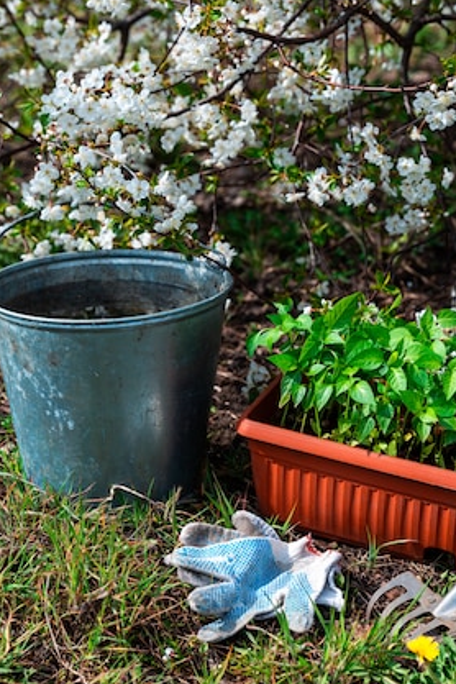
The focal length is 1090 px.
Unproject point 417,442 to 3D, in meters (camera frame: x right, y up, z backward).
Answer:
(0.41, -0.22, -2.36)

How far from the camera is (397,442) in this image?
231 cm

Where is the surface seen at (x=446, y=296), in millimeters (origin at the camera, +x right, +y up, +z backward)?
(683, 143, -3373)

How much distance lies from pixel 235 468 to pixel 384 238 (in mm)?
1227

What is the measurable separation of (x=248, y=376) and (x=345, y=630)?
0.95 m

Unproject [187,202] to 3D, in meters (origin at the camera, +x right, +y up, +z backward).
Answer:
(-0.10, 0.33, -2.60)

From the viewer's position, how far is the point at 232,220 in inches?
159

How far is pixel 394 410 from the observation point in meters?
2.28

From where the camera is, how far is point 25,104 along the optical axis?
9.32 ft

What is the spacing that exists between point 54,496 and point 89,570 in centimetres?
29

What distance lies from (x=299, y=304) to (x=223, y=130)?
0.63 metres

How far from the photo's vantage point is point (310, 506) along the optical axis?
7.89ft

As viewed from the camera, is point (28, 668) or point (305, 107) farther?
point (305, 107)

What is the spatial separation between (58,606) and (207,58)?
1336mm

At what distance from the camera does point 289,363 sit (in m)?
2.36

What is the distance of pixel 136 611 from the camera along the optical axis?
2121 millimetres

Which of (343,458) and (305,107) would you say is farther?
(305,107)

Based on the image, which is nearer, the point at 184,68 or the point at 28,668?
the point at 28,668

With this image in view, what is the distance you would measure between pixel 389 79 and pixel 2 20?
1.97 meters

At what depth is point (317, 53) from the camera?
9.66ft

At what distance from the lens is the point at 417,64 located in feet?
15.5
